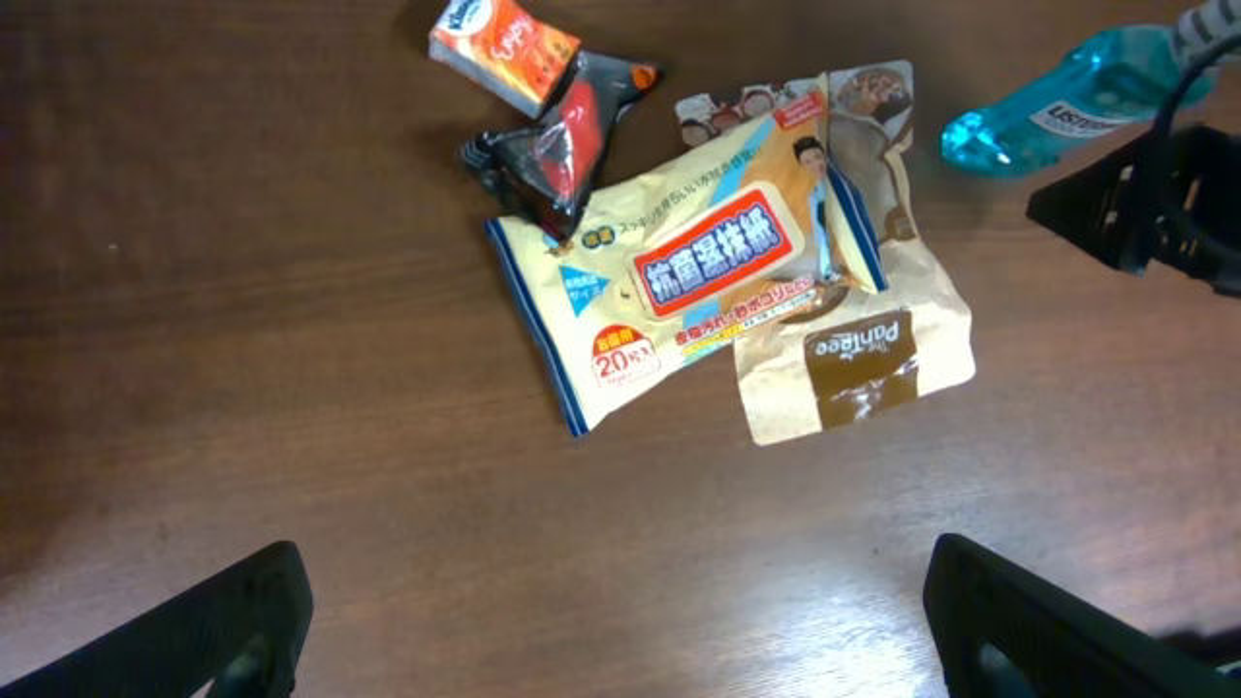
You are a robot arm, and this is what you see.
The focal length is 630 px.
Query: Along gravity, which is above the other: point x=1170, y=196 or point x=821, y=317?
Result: Point x=1170, y=196.
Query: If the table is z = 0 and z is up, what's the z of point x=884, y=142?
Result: Roughly 3.3 centimeters.
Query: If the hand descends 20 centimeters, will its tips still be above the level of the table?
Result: Yes.
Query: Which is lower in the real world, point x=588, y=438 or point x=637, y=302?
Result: Point x=588, y=438.
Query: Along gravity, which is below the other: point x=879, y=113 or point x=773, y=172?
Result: Point x=879, y=113.
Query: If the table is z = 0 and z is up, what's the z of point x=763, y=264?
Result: Roughly 6.6 centimeters.
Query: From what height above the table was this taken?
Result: Roughly 38.3 centimeters.
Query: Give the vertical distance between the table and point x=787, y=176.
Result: Roughly 7.0 centimeters.
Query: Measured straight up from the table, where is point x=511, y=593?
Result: Roughly 0.0 centimeters.
